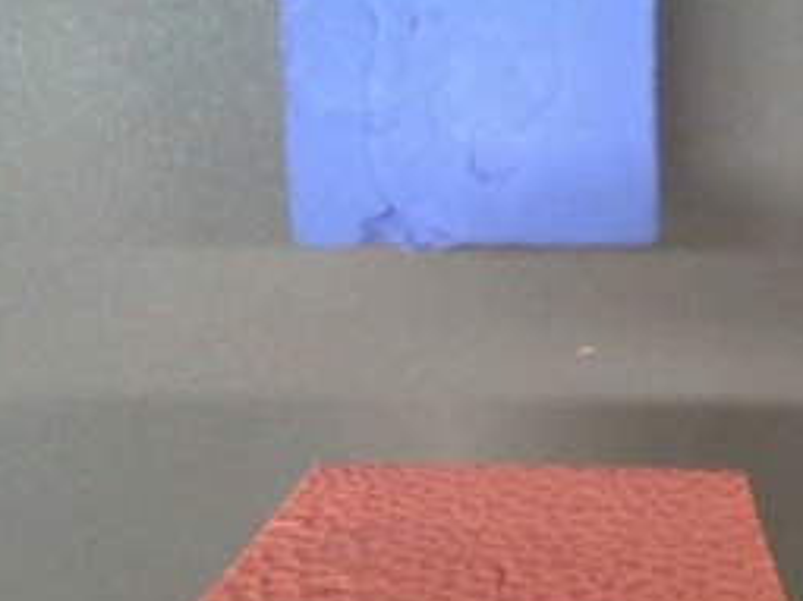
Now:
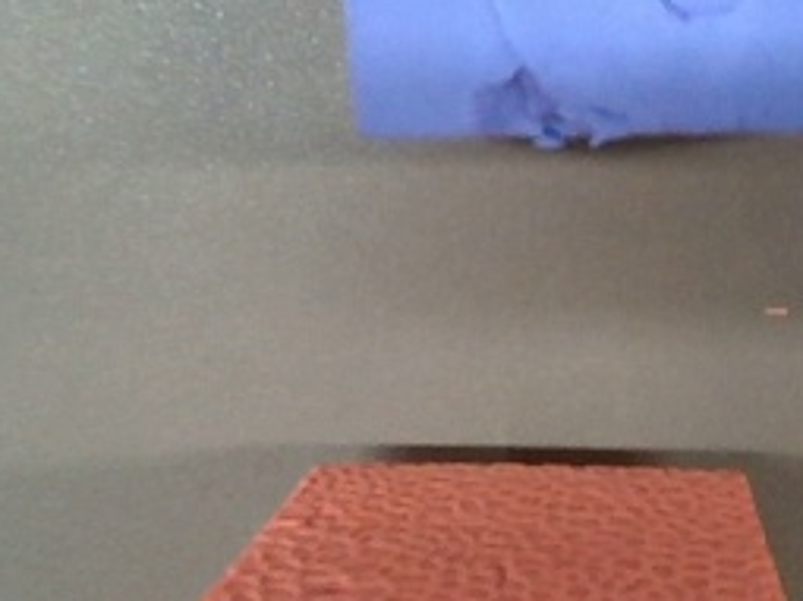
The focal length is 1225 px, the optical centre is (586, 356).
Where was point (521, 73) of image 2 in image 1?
[390, 210]
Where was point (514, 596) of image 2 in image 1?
moved
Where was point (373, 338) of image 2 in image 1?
[308, 366]
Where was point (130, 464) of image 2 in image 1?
[136, 454]
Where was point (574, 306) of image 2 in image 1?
[447, 345]
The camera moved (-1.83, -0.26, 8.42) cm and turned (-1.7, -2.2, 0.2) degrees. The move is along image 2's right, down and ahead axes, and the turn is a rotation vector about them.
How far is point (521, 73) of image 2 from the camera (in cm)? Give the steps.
In image 1: (390, 210)
Lens distortion: small
Without the rotation = (390, 210) rotated by (1.7, 2.2, -0.2) degrees = (437, 174)
Parallax in y = 174 - 73 = 101 px
Pixels from centre = 174 - 356 = -182 px
Depth = (focal length × move down - pixels from centre × move ahead) / parallax = (1225 × (-0.26) - (-182) × 8.42) / 101 = (-318.5 - (-1532.44)) / 101 = 1213.94 / 101 = 12.0 cm
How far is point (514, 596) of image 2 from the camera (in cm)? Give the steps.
In image 1: it moved, so can't triangulate
Depth by eye ≈ 12.6 cm
